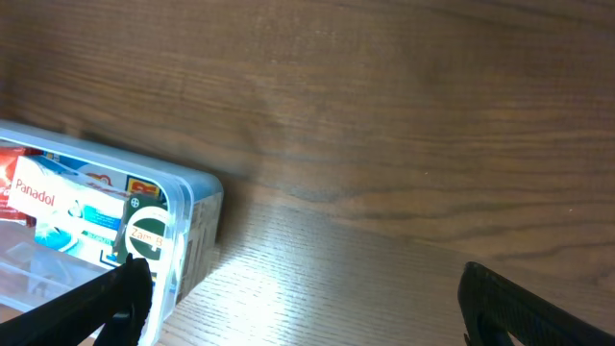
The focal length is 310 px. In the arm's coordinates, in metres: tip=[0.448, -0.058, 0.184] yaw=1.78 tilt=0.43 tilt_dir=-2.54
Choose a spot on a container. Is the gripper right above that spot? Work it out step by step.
Container: at (41, 273)
Where the gripper would land: (342, 202)
Offset right in the image ≈ -0.308 m
Offset up in the image ≈ -0.080 m
Image right, in the arm's axes = (cos(yaw), sin(yaw)) = (cos(1.78), sin(1.78)) = (-0.208, 0.978)
Image up, in the arm's axes = (-sin(yaw), cos(yaw)) = (-0.978, -0.208)
Move = offset right × image right + offset up × image up = -0.308 × (-0.208, 0.978) + (-0.080) × (-0.978, -0.208) = (0.142, -0.285) m
New position = tip + move = (0.448, -0.058) + (0.142, -0.285) = (0.590, -0.343) m
Length of the move = √(0.142² + (-0.285)²) = 0.318 m
Lined up (within 0.02 m)? 0.318 ≥ 0.02, so no
